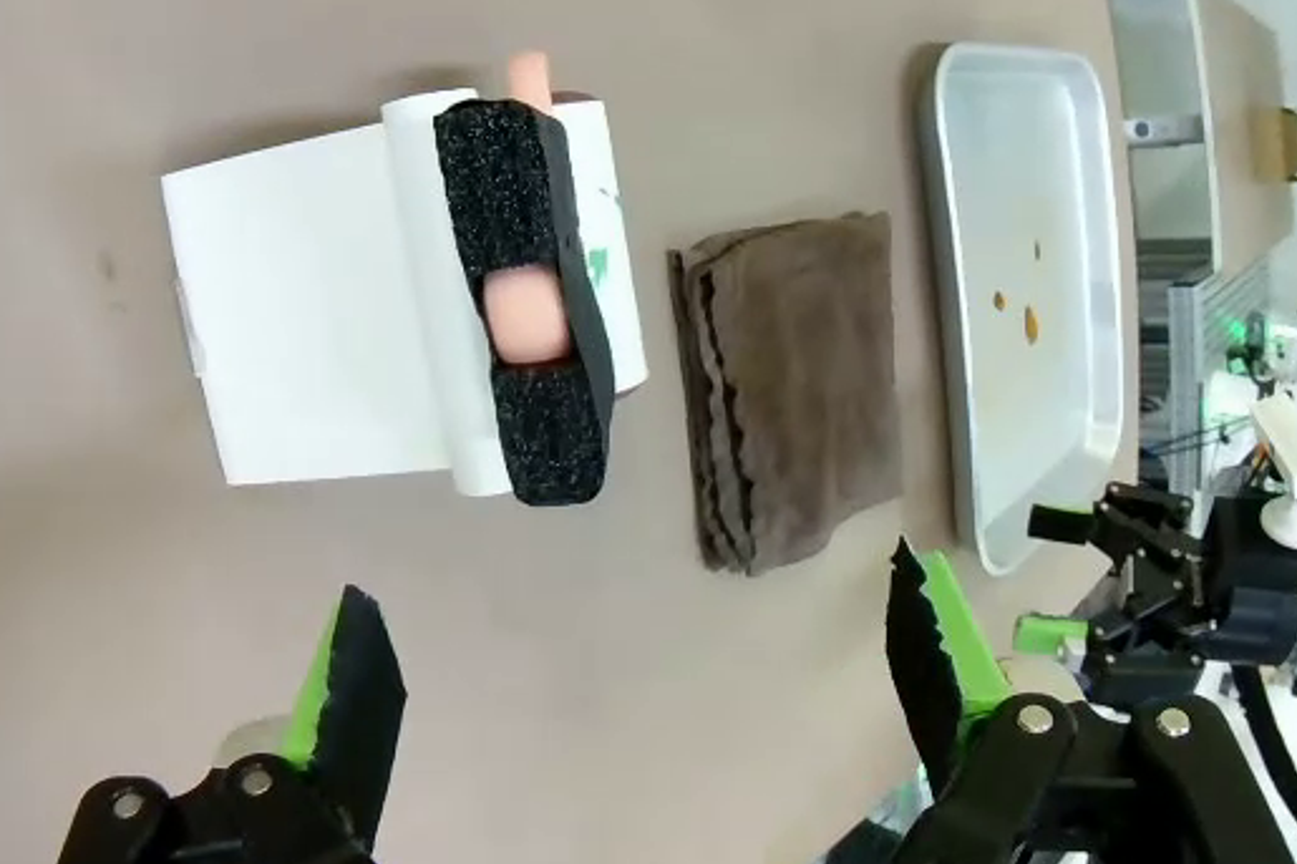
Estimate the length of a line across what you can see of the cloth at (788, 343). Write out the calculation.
True size ≈ 17.2 cm
Endpoints: (776, 227), (810, 556)
Apparent size = √((810 − 776)² + (556 − 227)²) = 331 px
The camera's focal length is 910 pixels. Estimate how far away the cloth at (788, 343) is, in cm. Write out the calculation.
Depth = focal length × true size / apparent size = 910 × 17.2 / 331 = 47.3 cm
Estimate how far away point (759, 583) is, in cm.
46.0
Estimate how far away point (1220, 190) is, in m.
1.670
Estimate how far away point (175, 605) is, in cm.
26.8
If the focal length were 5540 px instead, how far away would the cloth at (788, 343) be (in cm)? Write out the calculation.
Depth = focal length × true size / apparent size = 5540 × 17.2 / 331 = 287.9 cm
